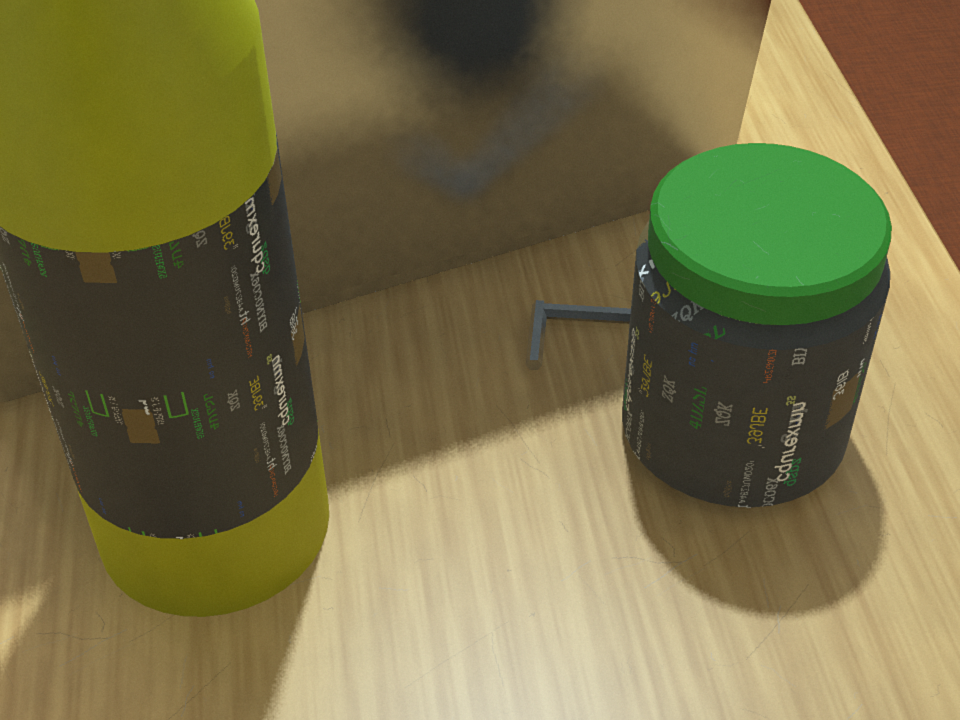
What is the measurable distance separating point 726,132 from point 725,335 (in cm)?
17.0

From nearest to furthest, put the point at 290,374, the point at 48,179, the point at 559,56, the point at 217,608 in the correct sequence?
the point at 48,179, the point at 290,374, the point at 217,608, the point at 559,56

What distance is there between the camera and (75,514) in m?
0.46

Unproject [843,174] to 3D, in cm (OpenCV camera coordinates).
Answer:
(11.2, -5.7, 42.6)

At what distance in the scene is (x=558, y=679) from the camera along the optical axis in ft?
1.36

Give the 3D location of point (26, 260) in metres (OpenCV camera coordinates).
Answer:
(-0.110, -0.024, 0.335)

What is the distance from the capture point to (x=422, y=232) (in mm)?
519

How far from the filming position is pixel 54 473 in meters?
0.47

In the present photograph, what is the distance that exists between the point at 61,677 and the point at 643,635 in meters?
0.18

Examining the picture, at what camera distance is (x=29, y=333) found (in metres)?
0.36

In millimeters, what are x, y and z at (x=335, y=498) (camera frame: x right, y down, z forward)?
(-48, 46, 465)

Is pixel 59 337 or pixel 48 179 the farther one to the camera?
pixel 59 337

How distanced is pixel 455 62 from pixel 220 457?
0.16 m

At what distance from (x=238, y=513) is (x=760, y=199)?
18.1 cm

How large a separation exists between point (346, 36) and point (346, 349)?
126 mm

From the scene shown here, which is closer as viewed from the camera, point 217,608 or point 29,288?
point 29,288

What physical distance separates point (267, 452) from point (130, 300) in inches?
2.97

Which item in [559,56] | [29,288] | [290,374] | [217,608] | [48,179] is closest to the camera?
[48,179]

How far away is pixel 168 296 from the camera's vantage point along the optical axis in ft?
1.11

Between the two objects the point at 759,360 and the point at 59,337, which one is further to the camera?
the point at 759,360

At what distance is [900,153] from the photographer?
169.3 cm

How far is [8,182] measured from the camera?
1.038 feet

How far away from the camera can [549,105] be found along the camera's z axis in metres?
0.50
